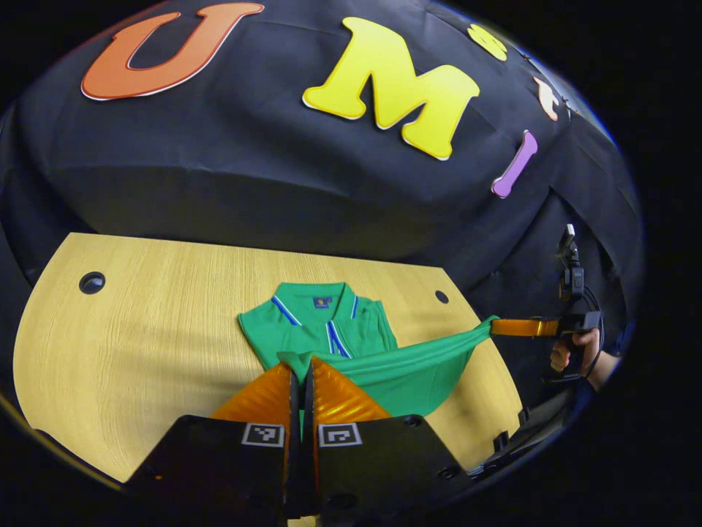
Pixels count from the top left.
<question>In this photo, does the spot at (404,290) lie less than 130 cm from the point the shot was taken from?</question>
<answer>yep</answer>
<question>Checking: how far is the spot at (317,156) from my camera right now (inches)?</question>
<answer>approximately 14 in</answer>
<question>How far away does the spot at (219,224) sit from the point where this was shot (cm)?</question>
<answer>approximately 39 cm</answer>
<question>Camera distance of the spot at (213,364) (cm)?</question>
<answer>approximately 24 cm</answer>
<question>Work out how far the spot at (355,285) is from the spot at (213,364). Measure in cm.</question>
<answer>approximately 36 cm</answer>
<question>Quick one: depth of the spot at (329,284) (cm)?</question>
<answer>approximately 48 cm</answer>
